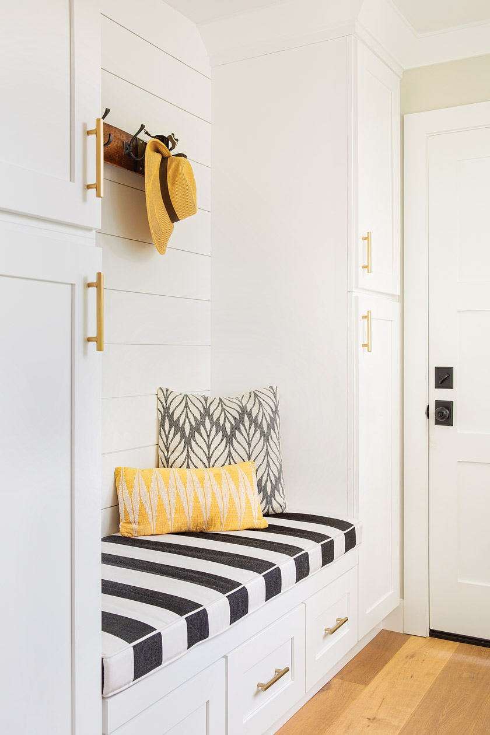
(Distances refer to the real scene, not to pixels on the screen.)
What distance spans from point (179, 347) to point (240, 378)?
28 cm

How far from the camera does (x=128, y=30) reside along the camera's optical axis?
2.14 metres

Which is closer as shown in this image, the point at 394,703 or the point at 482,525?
the point at 394,703

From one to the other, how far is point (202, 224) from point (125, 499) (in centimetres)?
114

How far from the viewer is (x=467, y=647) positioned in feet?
8.18

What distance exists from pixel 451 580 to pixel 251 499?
1055 mm

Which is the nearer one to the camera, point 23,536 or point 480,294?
point 23,536

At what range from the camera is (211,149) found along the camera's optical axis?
2.57 m

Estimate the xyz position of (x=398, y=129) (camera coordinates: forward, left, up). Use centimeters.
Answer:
(262, -64, 99)

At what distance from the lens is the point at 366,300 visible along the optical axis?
2354 millimetres

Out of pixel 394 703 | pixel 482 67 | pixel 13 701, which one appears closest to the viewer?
pixel 13 701

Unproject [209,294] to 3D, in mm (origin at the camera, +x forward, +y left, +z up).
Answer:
(2557, 144, 297)

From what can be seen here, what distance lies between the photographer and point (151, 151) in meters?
2.05

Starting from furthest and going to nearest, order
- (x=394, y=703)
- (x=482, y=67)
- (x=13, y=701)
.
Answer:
1. (x=482, y=67)
2. (x=394, y=703)
3. (x=13, y=701)

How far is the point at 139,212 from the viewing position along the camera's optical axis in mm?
2195

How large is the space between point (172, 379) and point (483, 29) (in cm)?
182

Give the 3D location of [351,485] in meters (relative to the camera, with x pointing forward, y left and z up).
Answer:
(2.28, -0.39, -0.43)

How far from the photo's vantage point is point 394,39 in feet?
8.01

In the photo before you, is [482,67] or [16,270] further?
[482,67]

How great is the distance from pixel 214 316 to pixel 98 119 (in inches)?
55.3

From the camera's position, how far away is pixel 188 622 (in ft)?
4.58

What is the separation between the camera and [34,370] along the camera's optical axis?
1.09 metres

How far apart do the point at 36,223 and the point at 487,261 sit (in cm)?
196
